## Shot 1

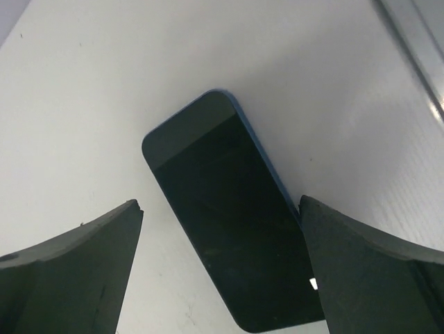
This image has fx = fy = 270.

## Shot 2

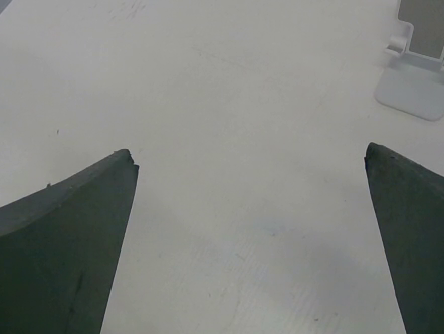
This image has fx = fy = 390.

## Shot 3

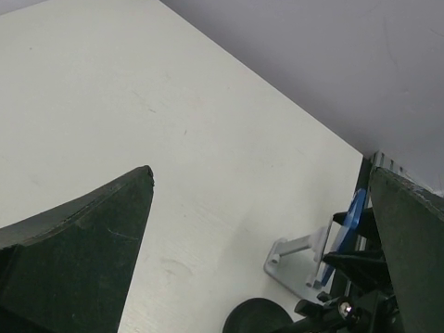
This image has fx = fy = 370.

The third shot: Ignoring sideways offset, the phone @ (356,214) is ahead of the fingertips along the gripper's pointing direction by 0.123 metres.
